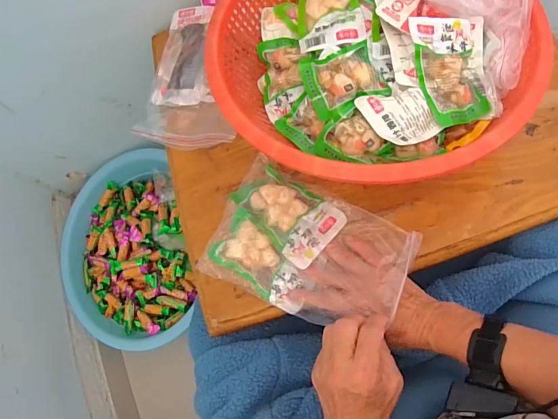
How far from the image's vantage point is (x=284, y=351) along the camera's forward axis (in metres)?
0.498

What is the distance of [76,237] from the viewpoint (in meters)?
1.033

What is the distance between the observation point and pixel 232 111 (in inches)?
16.34

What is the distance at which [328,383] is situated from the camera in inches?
13.84

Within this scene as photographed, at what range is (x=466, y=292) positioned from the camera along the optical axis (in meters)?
0.466

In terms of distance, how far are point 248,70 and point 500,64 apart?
30.6 cm

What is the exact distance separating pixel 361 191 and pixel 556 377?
30.5cm

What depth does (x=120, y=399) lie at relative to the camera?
102.2 cm

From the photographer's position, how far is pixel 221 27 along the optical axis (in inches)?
18.13

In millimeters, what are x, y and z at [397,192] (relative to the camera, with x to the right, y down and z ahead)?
(143, -21, 491)

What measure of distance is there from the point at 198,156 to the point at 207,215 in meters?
0.086

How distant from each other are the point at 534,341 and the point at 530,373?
3.2cm

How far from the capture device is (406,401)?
434 millimetres

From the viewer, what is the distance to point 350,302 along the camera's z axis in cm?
42.0

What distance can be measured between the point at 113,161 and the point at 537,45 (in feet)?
3.282

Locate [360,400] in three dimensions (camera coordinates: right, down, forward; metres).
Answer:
(0.068, 0.166, 0.331)

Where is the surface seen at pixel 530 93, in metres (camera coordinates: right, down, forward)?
(0.243, -0.121, 0.346)

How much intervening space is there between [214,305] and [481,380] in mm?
322
